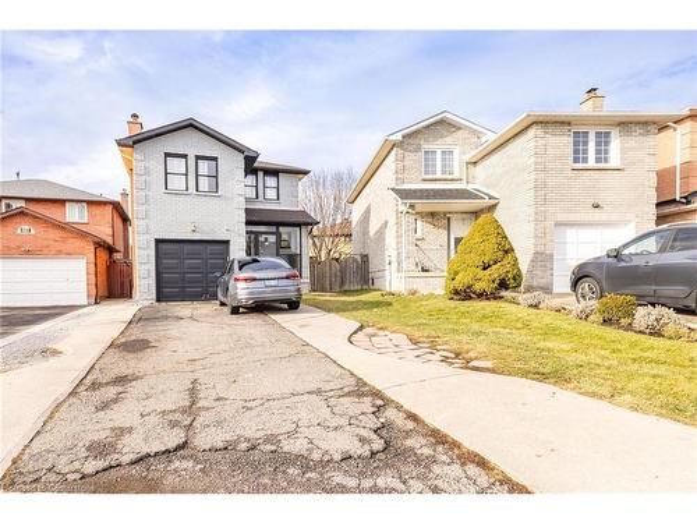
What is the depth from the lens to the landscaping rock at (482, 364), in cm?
510.2
